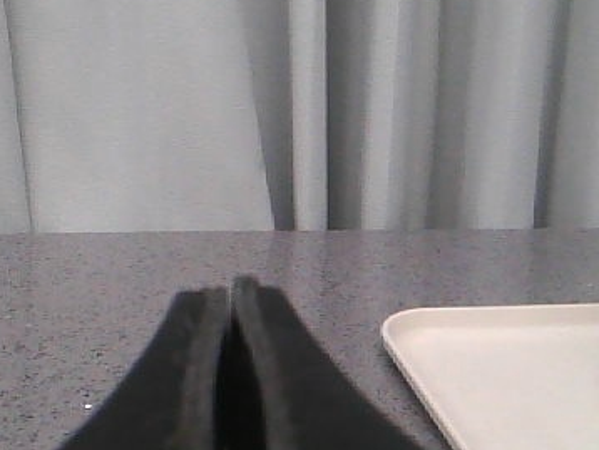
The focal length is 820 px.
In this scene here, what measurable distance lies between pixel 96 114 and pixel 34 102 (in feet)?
0.155

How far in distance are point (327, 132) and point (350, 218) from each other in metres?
0.075

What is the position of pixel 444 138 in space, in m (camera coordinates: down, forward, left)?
(-0.073, 0.698, -0.121)

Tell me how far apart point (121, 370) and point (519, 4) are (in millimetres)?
424

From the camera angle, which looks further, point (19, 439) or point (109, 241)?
point (109, 241)

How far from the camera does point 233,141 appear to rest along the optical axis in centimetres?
63.0

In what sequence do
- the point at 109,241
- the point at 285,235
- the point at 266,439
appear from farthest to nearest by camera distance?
the point at 285,235, the point at 109,241, the point at 266,439

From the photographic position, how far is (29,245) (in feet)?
1.929

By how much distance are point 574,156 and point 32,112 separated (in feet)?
1.480

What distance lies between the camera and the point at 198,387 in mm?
83

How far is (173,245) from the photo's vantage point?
1.978ft

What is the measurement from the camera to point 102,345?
436 millimetres

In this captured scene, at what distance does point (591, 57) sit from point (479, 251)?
0.208 m

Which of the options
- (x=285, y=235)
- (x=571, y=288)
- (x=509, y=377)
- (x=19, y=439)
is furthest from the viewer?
(x=285, y=235)

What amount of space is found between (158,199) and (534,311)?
295mm

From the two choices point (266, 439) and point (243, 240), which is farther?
point (243, 240)

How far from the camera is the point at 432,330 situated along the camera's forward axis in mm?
461

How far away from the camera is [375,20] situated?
2.096 ft

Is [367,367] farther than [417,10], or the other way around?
[417,10]

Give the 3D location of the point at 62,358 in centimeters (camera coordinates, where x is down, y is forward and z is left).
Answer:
(6.8, 41.9, 12.1)

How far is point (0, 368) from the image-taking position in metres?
0.405

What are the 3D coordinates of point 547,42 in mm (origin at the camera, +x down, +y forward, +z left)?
(-149, 681, -201)

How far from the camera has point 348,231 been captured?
25.89 inches
